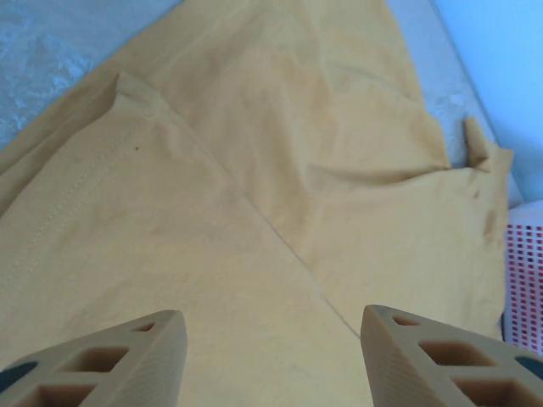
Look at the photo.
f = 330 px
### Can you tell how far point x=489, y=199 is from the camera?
roughly 54.2 centimetres

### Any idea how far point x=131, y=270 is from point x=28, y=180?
roughly 6.2 centimetres

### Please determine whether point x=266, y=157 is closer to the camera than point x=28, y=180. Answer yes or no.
no

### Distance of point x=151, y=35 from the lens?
roughly 17.7 centimetres

